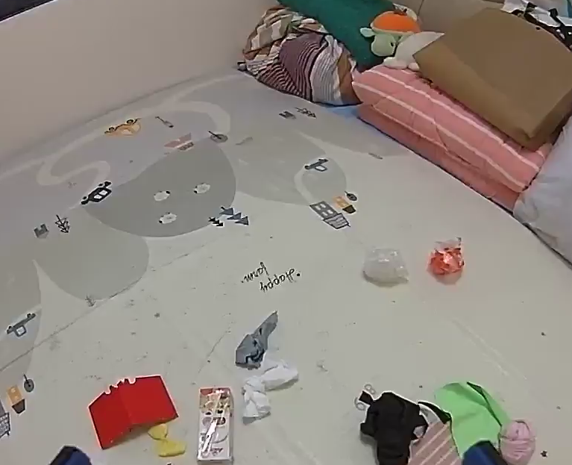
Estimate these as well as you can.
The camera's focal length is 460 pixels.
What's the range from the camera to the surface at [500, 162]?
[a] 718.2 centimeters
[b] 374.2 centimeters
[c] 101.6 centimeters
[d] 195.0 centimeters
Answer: [c] 101.6 centimeters
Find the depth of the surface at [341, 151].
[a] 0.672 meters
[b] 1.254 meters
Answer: [b] 1.254 meters
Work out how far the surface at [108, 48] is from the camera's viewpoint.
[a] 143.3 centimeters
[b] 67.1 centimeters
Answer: [a] 143.3 centimeters
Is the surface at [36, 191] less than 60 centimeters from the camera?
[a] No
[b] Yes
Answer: [a] No
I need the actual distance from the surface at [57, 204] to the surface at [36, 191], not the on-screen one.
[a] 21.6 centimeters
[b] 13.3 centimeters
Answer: [b] 13.3 centimeters
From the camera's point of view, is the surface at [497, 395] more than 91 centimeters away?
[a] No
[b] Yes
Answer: [a] No
